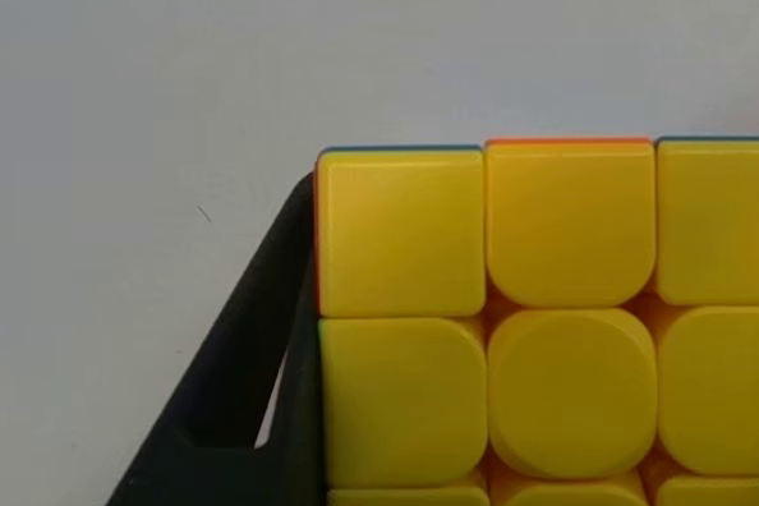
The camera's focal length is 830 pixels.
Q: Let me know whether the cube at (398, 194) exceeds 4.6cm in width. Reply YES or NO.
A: NO.
